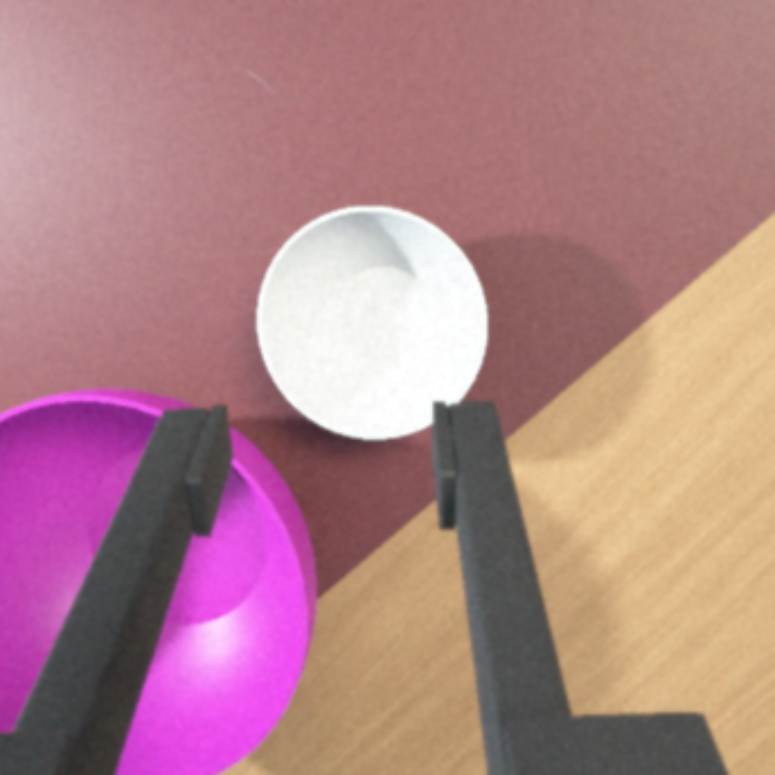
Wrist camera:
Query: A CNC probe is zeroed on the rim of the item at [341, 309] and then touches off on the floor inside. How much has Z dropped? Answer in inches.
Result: Roughly 1.2 inches
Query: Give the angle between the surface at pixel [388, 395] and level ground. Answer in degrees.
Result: Roughly 52 degrees
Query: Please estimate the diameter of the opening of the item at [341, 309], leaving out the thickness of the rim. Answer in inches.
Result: Roughly 3.1 inches
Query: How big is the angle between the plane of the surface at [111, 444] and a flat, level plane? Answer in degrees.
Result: Roughly 39 degrees
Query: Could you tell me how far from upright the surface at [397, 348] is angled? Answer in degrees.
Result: Roughly 88 degrees
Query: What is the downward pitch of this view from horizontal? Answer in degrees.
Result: Roughly 75 degrees
